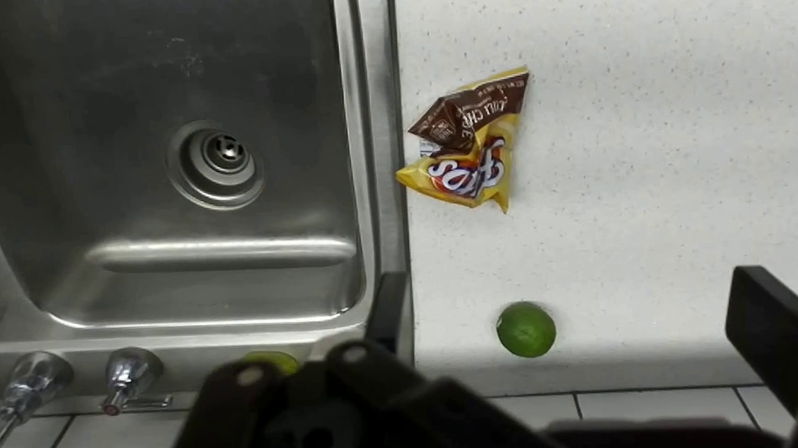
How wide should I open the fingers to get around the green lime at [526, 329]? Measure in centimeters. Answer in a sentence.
The physical width of the green lime at [526, 329] comes out to 6.7 cm.
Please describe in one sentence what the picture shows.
The picture shows a stainless steel sink beside a pale speckled countertop, on which a yellow and brown snack bag and a green lime are resting, with parts of a black gripper in the foreground.
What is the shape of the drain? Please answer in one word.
Round
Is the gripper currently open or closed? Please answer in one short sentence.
The gripper is open.
